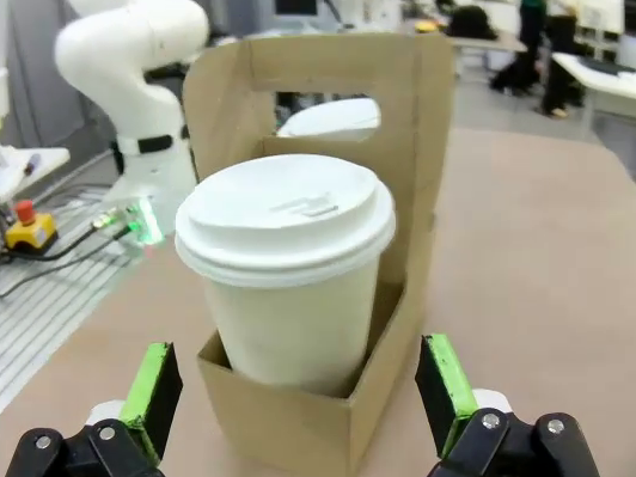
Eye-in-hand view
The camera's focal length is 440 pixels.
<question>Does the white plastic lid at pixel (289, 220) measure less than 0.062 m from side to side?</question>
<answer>Nope</answer>
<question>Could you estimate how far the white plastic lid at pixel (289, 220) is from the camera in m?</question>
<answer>0.145 m</answer>
